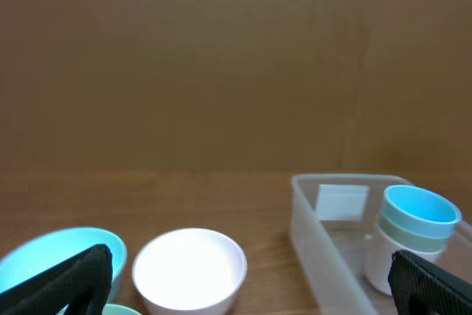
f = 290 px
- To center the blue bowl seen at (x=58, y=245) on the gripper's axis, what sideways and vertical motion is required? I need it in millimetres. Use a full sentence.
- In the gripper's frame, pointing the fingers straight at the blue bowl seen at (x=58, y=245) calls for a shift of 229 millimetres to the left and 166 millimetres down.
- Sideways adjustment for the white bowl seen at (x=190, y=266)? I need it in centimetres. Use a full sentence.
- Lining my fingers up with the white bowl seen at (x=190, y=266) takes a sideways move of 7.7 centimetres to the left.
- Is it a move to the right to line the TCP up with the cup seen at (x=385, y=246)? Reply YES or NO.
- YES.
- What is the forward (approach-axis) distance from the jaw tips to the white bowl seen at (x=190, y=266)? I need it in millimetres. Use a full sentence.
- Measured along the approach axis, the fingertips are short of the white bowl seen at (x=190, y=266) by 187 millimetres.
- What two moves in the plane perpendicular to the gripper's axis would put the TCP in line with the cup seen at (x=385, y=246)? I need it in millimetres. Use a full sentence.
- The in-plane displacement from the gripper axis to the cup seen at (x=385, y=246) amounts to 152 millimetres to the right and 160 millimetres down.
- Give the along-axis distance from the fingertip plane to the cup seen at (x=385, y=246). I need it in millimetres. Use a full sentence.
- Along the tool axis, the cup seen at (x=385, y=246) sits beyond the tool tip by 176 millimetres.
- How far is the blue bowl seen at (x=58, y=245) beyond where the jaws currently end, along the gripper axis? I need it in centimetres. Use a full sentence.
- The approach depth from the fingertips to the blue bowl seen at (x=58, y=245) is about 18.1 centimetres.
